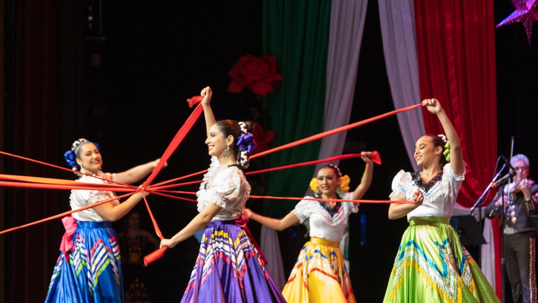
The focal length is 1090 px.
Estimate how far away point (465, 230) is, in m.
9.38
